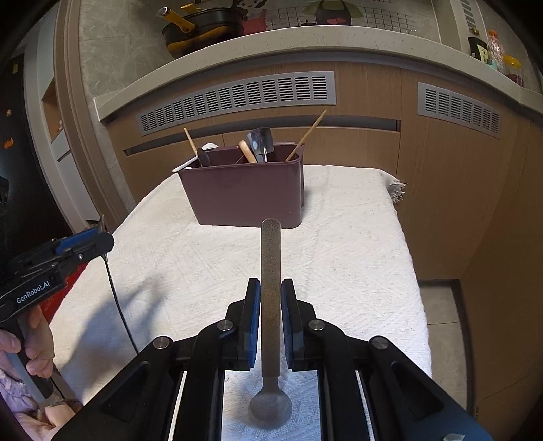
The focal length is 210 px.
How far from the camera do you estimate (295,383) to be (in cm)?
14.4

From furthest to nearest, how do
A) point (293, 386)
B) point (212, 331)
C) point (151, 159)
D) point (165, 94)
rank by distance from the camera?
point (151, 159) → point (165, 94) → point (293, 386) → point (212, 331)

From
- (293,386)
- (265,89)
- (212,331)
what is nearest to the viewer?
(212,331)

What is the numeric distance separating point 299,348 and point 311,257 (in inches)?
7.72

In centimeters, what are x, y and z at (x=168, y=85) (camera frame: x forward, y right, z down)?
(42.5, -28.1, -40.2)

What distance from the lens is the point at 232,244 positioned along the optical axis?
0.30 m

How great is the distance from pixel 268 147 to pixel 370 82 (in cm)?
28.6

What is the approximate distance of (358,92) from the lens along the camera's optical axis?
13.67 inches

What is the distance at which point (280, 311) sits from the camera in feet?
0.34

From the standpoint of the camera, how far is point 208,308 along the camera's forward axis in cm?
21.9

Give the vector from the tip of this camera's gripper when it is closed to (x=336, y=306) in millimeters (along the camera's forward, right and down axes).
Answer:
(71, 67, 43)

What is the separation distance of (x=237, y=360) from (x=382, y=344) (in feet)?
0.17

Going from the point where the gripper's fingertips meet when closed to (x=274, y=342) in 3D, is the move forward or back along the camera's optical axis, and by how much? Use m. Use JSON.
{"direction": "back", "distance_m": 0.031}

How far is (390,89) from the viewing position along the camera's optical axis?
31.7 cm

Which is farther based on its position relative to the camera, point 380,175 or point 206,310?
point 380,175

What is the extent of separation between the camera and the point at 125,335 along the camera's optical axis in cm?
18.9

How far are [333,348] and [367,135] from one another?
0.47 meters

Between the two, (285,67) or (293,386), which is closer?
(293,386)

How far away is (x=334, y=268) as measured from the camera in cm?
24.0

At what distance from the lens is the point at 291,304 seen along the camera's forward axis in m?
0.09

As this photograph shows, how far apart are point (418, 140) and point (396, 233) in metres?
0.28

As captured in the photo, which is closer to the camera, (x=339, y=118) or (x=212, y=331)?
(x=212, y=331)

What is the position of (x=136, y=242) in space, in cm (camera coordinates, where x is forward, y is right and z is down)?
(33.5, -25.2, 2.3)

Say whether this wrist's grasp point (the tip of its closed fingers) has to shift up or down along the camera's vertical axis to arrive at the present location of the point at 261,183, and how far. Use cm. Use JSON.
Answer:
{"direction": "up", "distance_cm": 9.8}

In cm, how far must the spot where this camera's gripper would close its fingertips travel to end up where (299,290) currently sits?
10.4

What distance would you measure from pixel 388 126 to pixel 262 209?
35.7 centimetres

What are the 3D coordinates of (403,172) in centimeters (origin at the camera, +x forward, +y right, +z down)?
(42.5, 32.9, -14.2)
